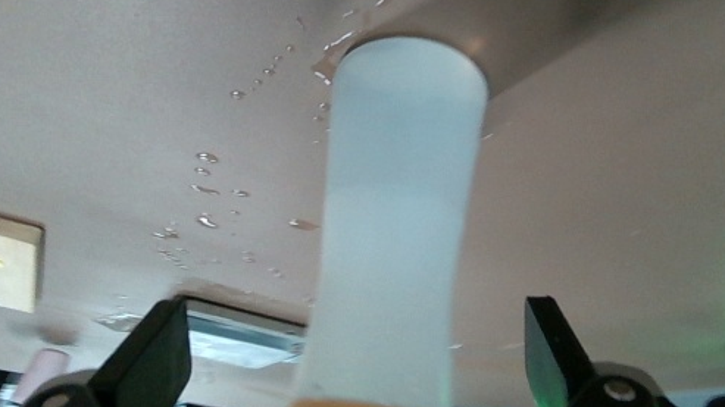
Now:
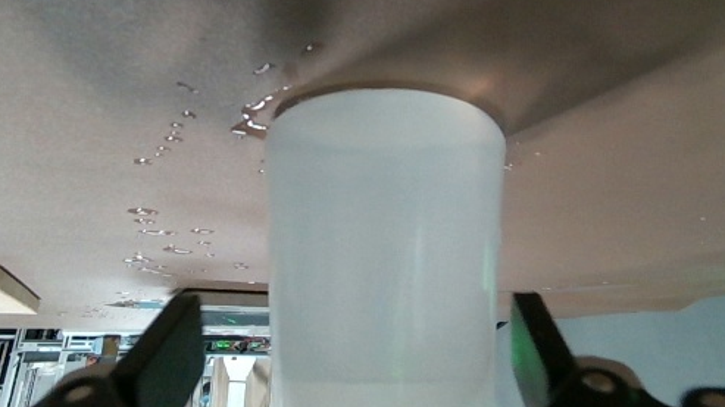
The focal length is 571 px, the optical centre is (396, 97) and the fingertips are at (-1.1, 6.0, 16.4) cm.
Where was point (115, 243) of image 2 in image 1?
[160, 203]
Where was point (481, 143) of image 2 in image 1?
[470, 100]
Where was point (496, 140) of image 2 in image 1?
[480, 99]
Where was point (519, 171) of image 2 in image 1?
[493, 141]
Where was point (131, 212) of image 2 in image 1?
[197, 157]
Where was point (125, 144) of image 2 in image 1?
[235, 72]
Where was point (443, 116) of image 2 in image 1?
[452, 70]
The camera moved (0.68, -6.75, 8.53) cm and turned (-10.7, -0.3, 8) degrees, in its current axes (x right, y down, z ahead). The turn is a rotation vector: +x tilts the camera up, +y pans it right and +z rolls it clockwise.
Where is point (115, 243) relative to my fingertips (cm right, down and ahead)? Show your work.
Match in image 1: (160, 203)
Lens distortion: small
With the camera's turn undone = (160, 203) rotated by (10.7, 0.3, -8) degrees = (178, 126)
Shift in y = 126 - 243 = -117 px
Pixels from centre = 126 - 97 = 29 px
Depth = (focal length · move down - pixels from centre · move ahead) / shift = (571 · (-6.75) - 29 · 8.53) / (-117) = (-3854.25 - 247.37) / (-117) = -4101.62 / (-117) = 35.1 cm
Right of the camera ≈ -17.4 cm
Down from the camera ≈ 9.0 cm
Offset = (right, down, depth) - fingertips = (-17.4, 9.0, 35.1) - (-1.1, 6.0, 16.4) = (-16.3, 3.0, 18.7) cm
Would the fingertips close on that exact spot? no
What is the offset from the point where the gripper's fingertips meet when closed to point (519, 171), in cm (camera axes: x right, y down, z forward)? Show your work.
Match in image 1: (493, 141)
Lens distortion: small
With the camera's turn undone = (493, 141) rotated by (10.7, 0.3, -8) degrees = (494, 20)
Shift in y = 20 - 171 = -151 px
Pixels from centre = 20 - 97 = -77 px
Depth = (focal length · move down - pixels from centre · move ahead) / shift = (571 · (-6.75) - (-77) · 8.53) / (-151) = (-3854.25 - (-656.81)) / (-151) = -3197.44 / (-151) = 21.2 cm
Right of the camera = (x - centre x) · depth / focal length = (519 - 396) · 21.2 / 571 = 4.6 cm
Down from the camera = (y - centre y) · depth / focal length = (171 - 97) · 21.2 / 571 = 2.7 cm
Offset = (right, down, depth) - fingertips = (4.6, 2.7, 21.2) - (-1.1, 6.0, 16.4) = (5.7, -3.3, 4.8) cm
Would the fingertips close on that exact spot? no
